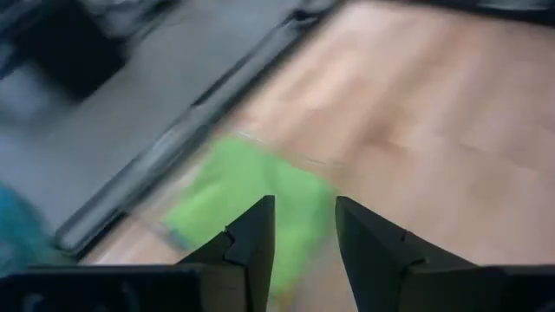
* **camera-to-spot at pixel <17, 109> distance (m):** 2.24
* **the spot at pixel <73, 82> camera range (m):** 2.14
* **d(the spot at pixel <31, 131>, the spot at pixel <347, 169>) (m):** 2.56
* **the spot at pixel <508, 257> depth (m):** 0.29
